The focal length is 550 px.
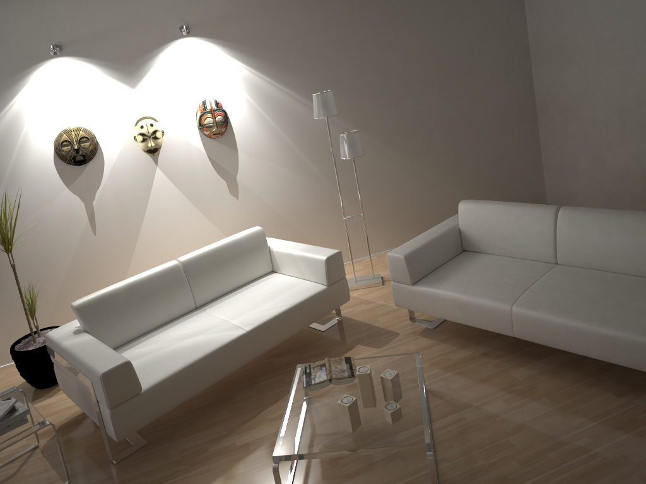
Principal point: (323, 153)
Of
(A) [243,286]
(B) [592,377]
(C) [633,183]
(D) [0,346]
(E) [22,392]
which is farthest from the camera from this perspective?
(C) [633,183]

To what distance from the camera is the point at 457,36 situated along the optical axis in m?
5.35

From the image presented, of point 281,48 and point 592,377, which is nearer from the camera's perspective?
point 592,377

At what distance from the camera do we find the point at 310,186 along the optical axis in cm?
503

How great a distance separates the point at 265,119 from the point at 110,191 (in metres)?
1.41

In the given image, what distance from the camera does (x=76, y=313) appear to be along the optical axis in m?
3.35

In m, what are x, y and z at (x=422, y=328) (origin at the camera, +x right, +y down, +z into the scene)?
(0.68, 1.20, 3.80)

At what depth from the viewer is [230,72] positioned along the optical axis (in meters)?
4.70

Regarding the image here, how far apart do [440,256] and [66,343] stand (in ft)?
7.92

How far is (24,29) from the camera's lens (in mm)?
4175

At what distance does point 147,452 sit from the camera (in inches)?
119

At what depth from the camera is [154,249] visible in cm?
465

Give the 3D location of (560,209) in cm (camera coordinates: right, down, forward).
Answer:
(150, 35, 350)

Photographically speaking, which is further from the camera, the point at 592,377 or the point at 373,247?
the point at 373,247

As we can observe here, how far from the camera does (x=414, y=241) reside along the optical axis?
3.82 m

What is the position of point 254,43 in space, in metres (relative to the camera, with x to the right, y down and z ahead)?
(-0.59, -0.95, 4.73)

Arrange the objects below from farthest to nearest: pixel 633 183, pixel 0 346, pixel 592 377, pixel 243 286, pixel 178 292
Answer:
pixel 633 183, pixel 0 346, pixel 243 286, pixel 178 292, pixel 592 377

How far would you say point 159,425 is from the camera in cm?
324

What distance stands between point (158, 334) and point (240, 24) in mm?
2562

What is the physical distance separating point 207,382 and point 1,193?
2322 millimetres

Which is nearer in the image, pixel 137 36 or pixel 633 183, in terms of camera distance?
pixel 137 36

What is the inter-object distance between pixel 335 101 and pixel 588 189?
2576 mm

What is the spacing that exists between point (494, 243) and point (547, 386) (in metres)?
1.05
